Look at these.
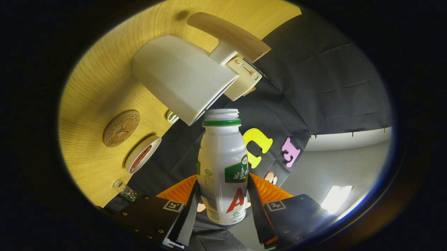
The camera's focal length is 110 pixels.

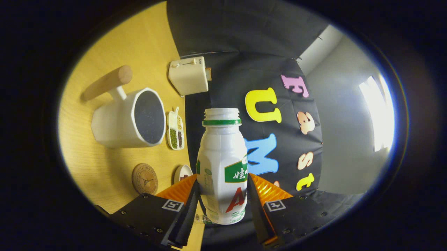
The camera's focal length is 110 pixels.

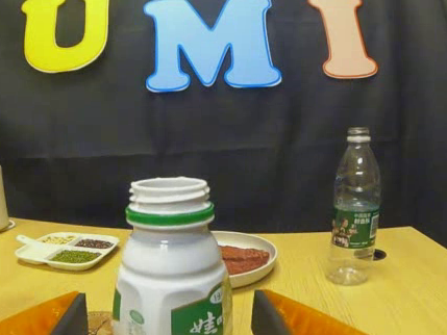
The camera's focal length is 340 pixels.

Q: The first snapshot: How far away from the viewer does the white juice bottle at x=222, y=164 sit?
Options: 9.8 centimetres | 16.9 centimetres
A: 9.8 centimetres
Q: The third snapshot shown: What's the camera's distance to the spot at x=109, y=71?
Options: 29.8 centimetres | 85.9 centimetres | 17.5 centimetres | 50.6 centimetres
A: 85.9 centimetres
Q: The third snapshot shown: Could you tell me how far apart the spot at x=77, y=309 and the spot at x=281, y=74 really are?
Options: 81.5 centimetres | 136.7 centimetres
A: 81.5 centimetres
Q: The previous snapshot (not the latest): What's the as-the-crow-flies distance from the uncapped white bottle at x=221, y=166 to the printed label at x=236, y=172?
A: 1.6 centimetres
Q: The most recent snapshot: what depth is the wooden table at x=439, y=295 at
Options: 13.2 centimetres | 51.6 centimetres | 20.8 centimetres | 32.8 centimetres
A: 32.8 centimetres
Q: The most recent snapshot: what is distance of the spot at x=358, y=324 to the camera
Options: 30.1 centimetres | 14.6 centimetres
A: 30.1 centimetres
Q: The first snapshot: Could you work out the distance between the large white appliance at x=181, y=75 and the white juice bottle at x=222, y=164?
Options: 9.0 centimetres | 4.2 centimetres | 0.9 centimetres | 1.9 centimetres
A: 9.0 centimetres
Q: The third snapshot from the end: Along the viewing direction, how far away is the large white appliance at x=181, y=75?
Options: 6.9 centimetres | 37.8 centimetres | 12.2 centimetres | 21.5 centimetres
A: 6.9 centimetres
